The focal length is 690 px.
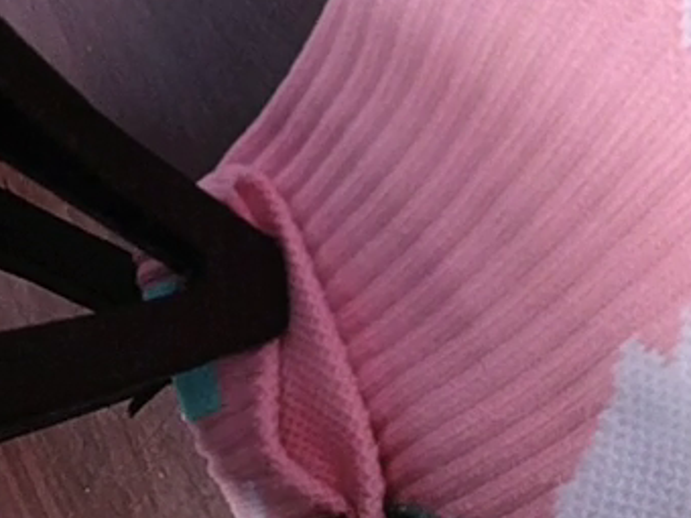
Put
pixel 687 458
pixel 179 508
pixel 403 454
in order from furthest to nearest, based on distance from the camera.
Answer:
pixel 179 508
pixel 403 454
pixel 687 458

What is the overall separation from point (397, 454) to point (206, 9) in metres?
0.09

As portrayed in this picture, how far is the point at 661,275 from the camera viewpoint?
2.84 inches

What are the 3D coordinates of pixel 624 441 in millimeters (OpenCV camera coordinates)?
(33, 22, 76)

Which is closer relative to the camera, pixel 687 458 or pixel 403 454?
pixel 687 458

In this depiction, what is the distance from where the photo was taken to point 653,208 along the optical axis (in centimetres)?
7.2

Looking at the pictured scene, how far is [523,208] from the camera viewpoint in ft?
0.27

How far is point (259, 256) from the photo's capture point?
0.330 feet

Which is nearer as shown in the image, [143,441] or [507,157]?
[507,157]

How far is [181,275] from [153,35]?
0.202ft

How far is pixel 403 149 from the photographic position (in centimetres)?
9.3

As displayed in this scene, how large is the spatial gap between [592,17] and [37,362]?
2.99 inches

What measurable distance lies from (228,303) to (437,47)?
0.04 m

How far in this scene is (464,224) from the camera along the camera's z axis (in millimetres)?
87

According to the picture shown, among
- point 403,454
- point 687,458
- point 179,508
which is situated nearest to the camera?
point 687,458

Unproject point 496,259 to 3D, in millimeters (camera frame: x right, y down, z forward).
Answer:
(19, 0, 84)

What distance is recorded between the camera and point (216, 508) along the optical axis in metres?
0.13

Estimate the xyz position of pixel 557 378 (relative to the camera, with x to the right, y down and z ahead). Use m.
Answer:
(0.026, 0.015, 0.080)

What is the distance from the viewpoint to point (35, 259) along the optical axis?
106 millimetres

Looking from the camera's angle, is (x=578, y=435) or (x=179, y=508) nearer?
(x=578, y=435)

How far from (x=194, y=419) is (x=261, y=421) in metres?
0.01

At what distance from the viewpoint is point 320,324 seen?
9.9cm
